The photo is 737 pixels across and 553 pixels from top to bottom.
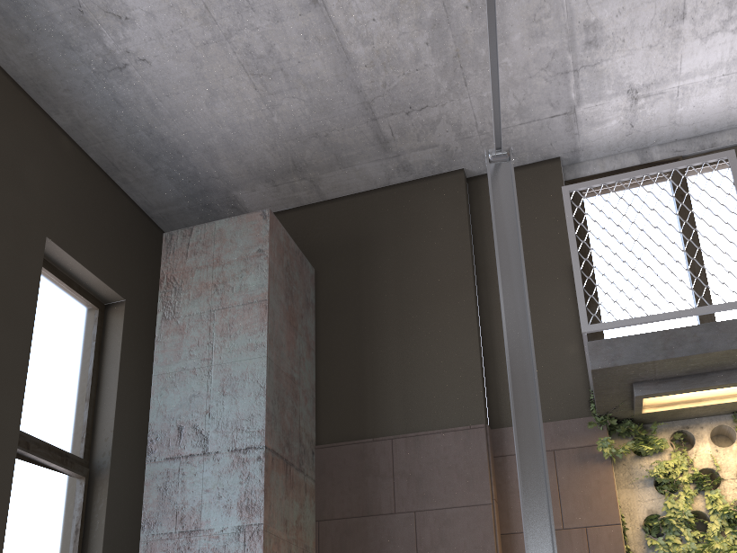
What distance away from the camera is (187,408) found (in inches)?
187

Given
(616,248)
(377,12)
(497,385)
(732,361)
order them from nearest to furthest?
(732,361) → (377,12) → (497,385) → (616,248)

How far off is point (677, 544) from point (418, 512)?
1.53 meters

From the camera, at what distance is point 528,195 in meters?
5.84

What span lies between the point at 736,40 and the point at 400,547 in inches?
143

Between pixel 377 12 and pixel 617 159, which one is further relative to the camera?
pixel 617 159

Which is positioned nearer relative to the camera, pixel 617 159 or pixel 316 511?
pixel 316 511

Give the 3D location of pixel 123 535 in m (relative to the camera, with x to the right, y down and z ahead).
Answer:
(-1.65, 1.72, 5.04)

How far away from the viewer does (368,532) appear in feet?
15.8

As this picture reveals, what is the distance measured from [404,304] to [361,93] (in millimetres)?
1398

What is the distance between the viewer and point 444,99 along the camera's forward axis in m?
5.39

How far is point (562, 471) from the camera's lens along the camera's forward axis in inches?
188

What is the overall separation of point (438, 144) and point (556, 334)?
5.15 feet

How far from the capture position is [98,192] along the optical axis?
5.71 meters

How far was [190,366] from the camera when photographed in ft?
16.0

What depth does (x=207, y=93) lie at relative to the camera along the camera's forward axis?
5.26m

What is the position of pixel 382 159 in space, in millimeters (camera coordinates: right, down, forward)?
(95, -815, 5869)

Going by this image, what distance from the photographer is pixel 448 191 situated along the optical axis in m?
5.93

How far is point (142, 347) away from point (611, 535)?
3.52 metres

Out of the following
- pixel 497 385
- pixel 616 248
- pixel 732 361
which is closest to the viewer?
pixel 732 361

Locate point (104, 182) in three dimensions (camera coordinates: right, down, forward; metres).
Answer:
(-1.90, -0.67, 5.82)

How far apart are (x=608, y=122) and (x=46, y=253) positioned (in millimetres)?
3838
